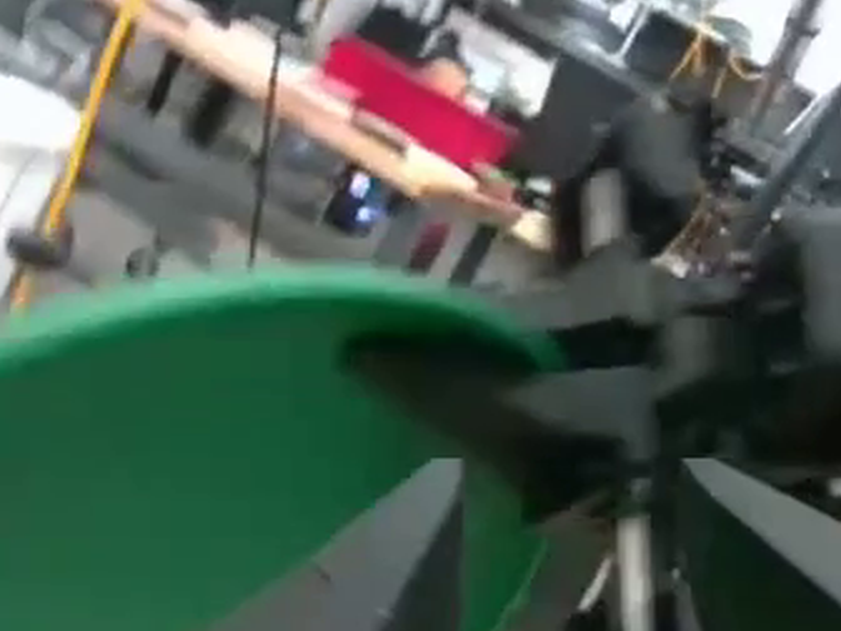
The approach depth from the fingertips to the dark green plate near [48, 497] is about 58 mm.
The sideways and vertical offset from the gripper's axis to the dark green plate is 108 mm to the left and 34 mm down.
